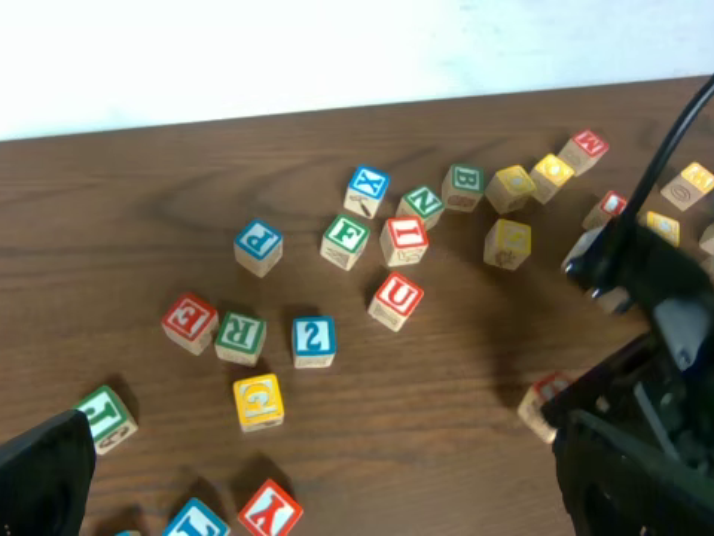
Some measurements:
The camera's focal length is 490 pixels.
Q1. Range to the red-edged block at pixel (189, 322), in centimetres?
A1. About 35.0 centimetres from the camera.

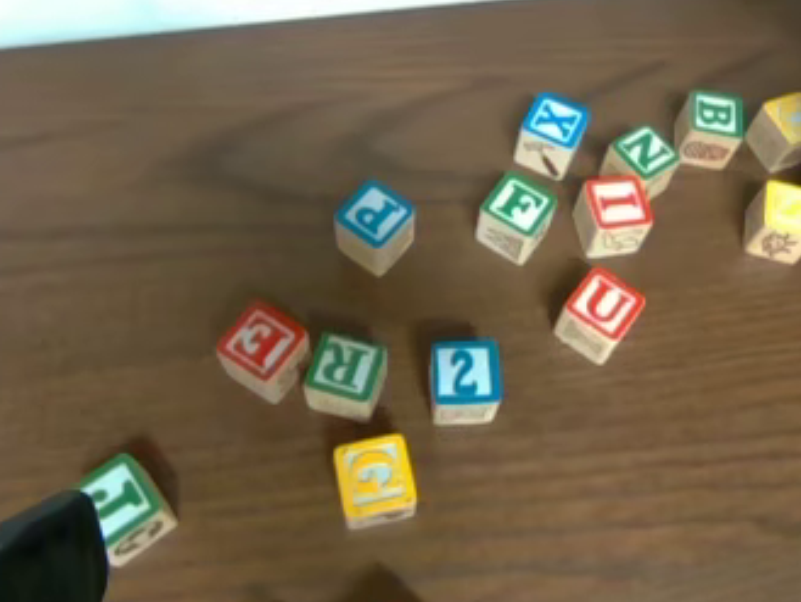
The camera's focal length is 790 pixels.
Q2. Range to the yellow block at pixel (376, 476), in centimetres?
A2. About 32.9 centimetres from the camera.

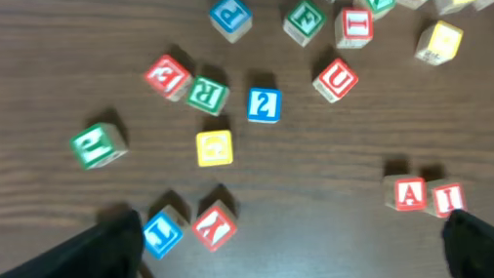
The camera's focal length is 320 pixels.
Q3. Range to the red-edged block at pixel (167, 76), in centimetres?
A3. About 28.8 centimetres from the camera.

